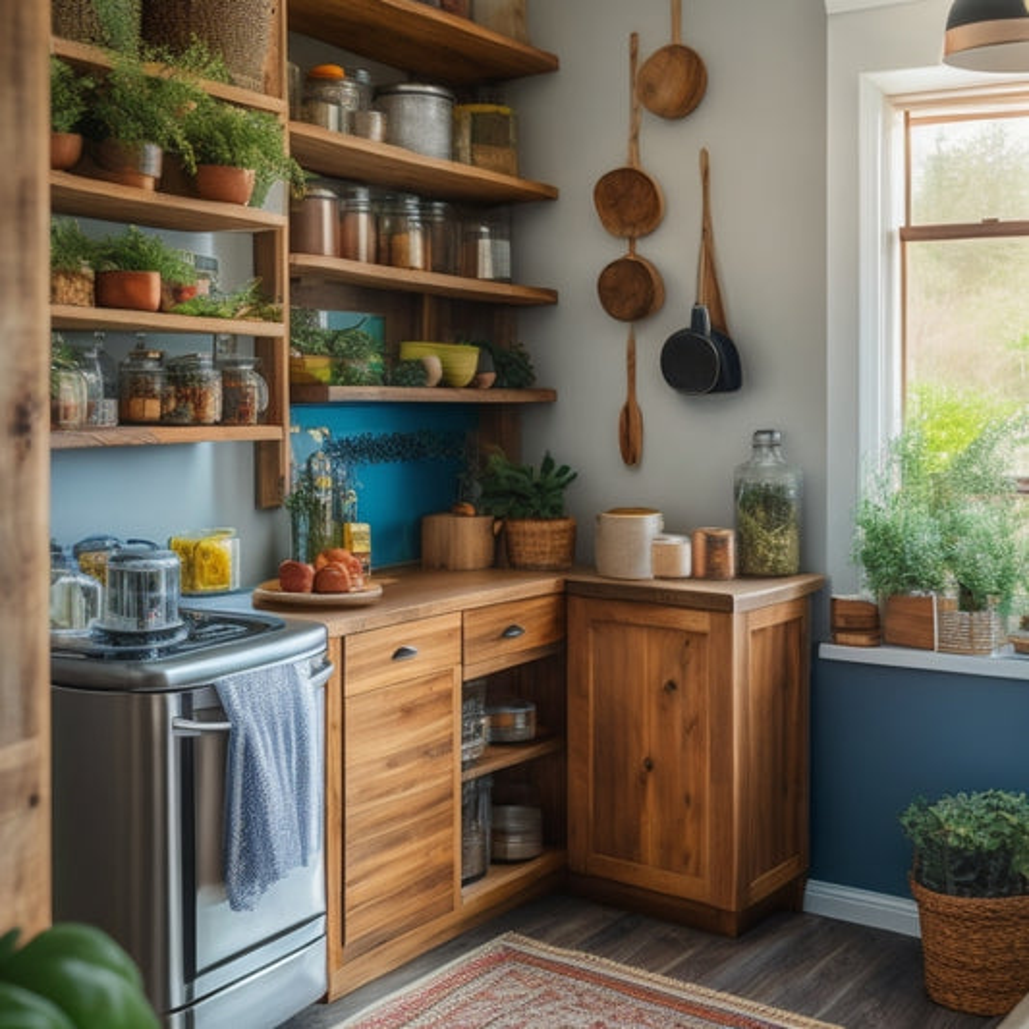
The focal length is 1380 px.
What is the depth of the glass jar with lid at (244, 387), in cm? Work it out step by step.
Opposite edges: (244, 357), (244, 425)
Physical size ≈ 15.9 cm
Size in pixels = 425 − 357 = 68 px
Distance from the camera = focal length × physical size / size in pixels = 1380 × 15.9 / 68 = 322.7 cm
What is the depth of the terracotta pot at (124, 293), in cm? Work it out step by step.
Opposite edges: (95, 287), (162, 292)
Physical size ≈ 14.3 cm
Size in pixels = √((162 − 95)² + (292 − 287)²) = 67 px
Distance from the camera = focal length × physical size / size in pixels = 1380 × 14.3 / 67 = 294.5 cm
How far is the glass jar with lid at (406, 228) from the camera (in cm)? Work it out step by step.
Opposite edges: (403, 194), (403, 268)
Physical size ≈ 20.6 cm
Size in pixels = 268 − 194 = 74 px
Distance from the camera = focal length × physical size / size in pixels = 1380 × 20.6 / 74 = 384.2 cm
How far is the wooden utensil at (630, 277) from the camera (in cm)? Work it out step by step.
Opposite edges: (607, 263), (655, 315)
Physical size ≈ 21.2 cm
Size in pixels = √((655 − 607)² + (315 − 263)²) = 71 px
Distance from the camera = focal length × physical size / size in pixels = 1380 × 21.2 / 71 = 412.1 cm
